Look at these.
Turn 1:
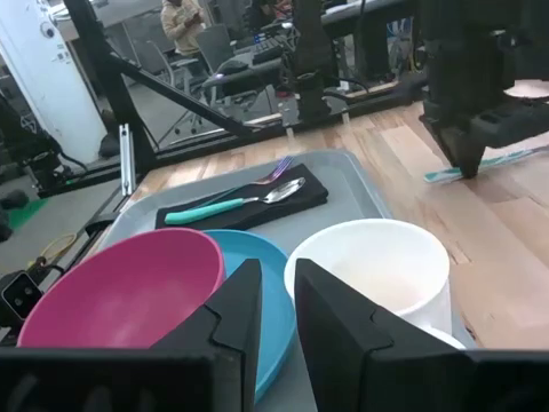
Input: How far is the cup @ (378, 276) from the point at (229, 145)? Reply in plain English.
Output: About 55.2 cm.
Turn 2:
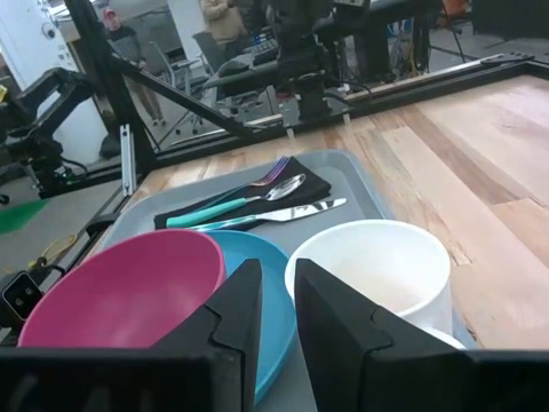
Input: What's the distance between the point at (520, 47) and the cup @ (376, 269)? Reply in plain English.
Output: That's roughly 450.2 cm.
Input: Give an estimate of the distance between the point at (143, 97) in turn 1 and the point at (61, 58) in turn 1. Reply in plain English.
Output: approx 326.3 cm
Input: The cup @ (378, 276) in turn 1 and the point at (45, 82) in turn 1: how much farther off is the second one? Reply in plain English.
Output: The point at (45, 82) in turn 1 sits 301.1 cm further back.
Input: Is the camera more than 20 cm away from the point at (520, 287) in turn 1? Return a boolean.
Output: true
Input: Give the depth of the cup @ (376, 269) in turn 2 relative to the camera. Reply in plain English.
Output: The depth is 24.8 cm.
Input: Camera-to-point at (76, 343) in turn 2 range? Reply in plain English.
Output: Somewhere near 26.8 cm.
